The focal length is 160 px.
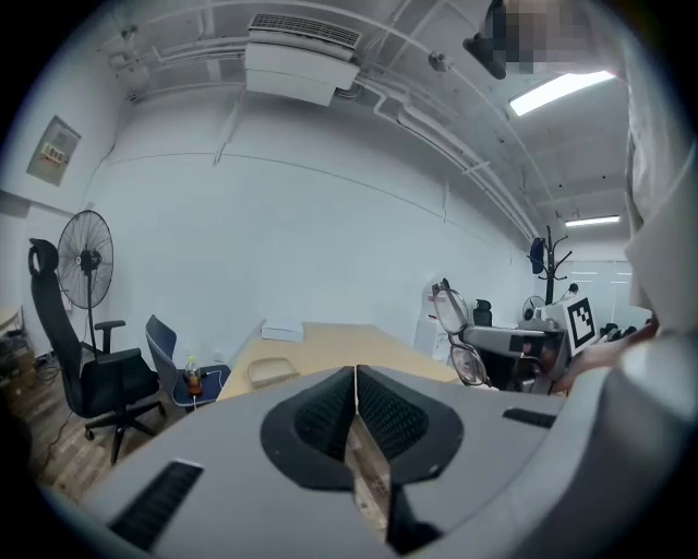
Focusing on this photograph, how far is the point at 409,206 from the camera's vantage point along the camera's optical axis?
1.785 metres

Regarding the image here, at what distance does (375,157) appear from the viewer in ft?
5.327

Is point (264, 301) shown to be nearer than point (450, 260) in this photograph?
Yes

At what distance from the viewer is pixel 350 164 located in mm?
1518

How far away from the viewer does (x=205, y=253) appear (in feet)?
3.531

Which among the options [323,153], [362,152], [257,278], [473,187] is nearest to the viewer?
[257,278]

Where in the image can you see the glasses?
(468, 365)

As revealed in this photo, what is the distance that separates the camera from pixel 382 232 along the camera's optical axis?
1.647 meters

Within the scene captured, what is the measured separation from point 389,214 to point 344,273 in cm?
82.8

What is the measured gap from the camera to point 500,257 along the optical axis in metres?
2.695

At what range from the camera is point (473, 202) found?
233.3cm

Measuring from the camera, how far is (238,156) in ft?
3.686

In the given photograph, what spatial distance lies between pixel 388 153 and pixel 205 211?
2037mm

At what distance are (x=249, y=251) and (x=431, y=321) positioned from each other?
1903mm

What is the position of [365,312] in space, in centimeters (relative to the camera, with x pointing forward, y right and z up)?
(158.8, 14.4, -32.5)

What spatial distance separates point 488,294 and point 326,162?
10.700 feet

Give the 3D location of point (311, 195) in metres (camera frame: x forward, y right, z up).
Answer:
(1.385, -0.363, 0.765)

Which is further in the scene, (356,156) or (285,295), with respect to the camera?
(356,156)
